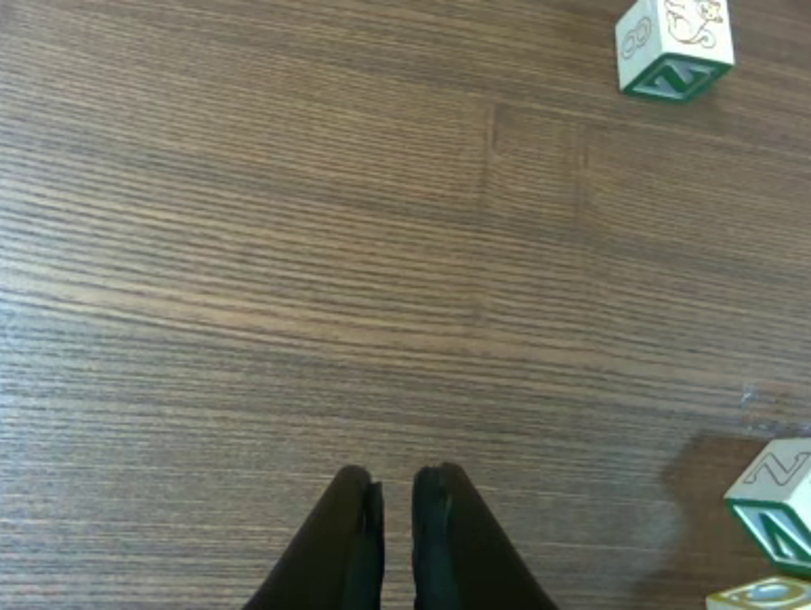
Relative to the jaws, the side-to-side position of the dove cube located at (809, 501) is 12.1 cm right.
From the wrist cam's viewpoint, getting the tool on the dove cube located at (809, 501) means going down.
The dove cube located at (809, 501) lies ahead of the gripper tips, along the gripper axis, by 7.9 cm.
